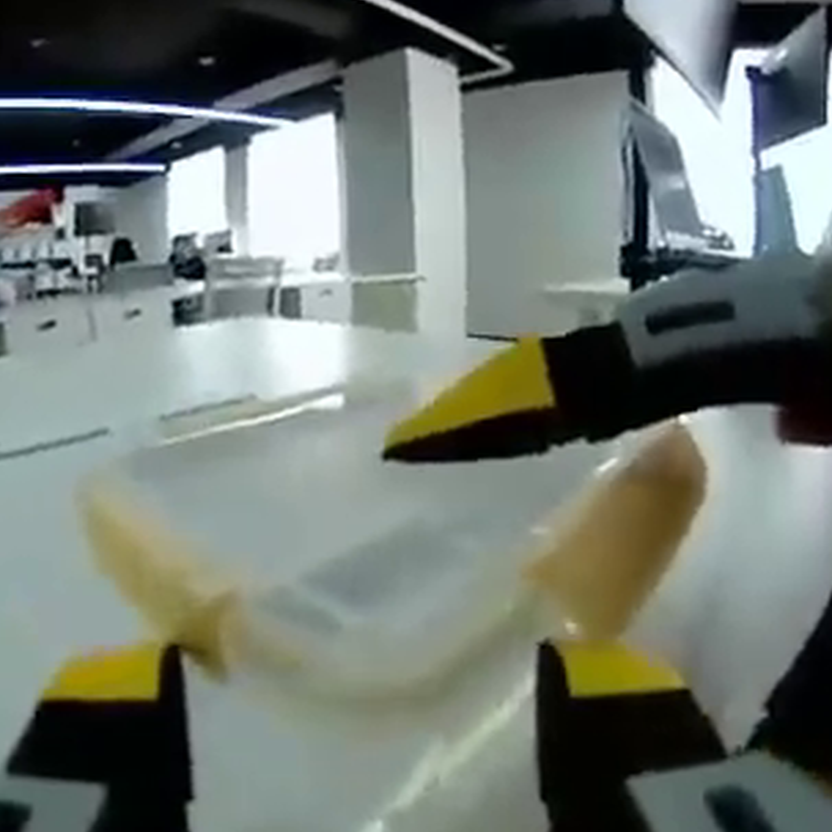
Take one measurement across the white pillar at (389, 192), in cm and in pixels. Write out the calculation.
True size ≈ 104.4 cm
Edges: (341, 192), (462, 192)
Size in pixels = 462 − 341 = 121 px
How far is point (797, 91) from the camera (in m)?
1.121
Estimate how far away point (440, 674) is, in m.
0.091
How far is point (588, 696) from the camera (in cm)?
8.3
